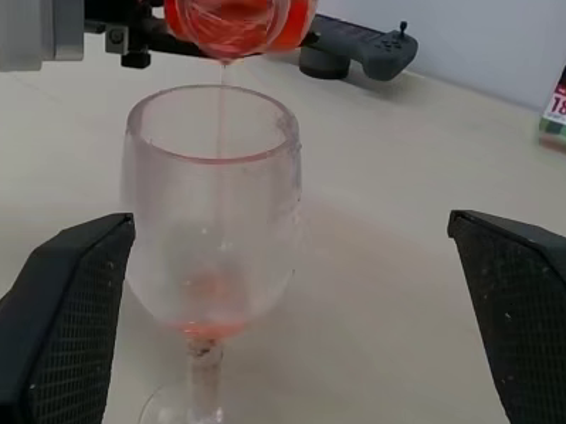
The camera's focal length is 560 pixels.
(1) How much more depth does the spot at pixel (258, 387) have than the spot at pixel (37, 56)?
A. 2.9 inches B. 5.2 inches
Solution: B. 5.2 inches
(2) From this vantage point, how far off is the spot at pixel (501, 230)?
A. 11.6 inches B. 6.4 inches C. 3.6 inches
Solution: C. 3.6 inches
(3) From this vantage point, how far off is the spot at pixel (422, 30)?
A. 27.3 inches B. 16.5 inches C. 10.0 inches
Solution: A. 27.3 inches
